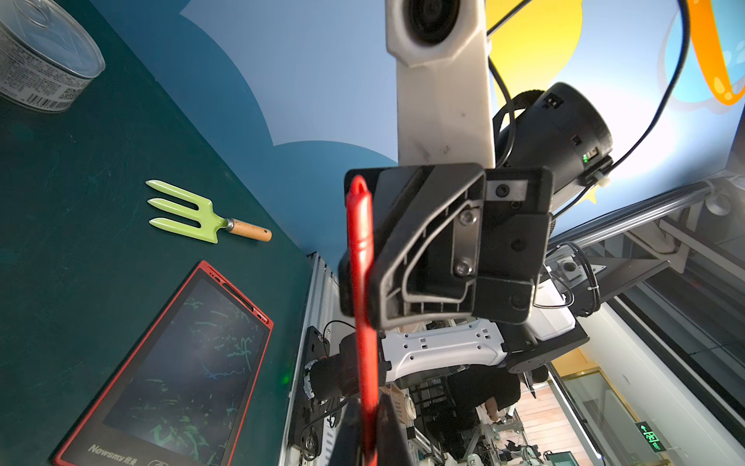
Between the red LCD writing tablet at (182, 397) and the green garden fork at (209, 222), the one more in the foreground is the red LCD writing tablet.
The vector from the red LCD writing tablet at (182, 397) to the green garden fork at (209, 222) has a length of 0.216 m.
